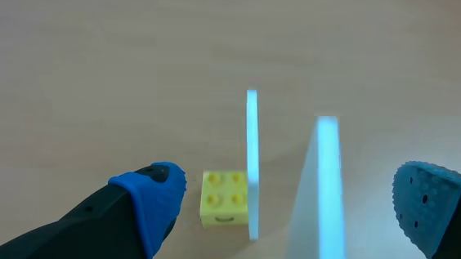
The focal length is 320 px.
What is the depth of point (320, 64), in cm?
30.5
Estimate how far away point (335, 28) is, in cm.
34.0
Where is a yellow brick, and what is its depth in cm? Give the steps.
Position in the image: (224, 188)
Edge pixels: (224, 171), (224, 224)
Apparent size = 224 - 171 = 53 px
Actual size: about 3.3 cm
Distance = focal length * actual size / apparent size = 320 * 3.3 / 53 = 19.9 cm
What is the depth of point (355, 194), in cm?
23.2
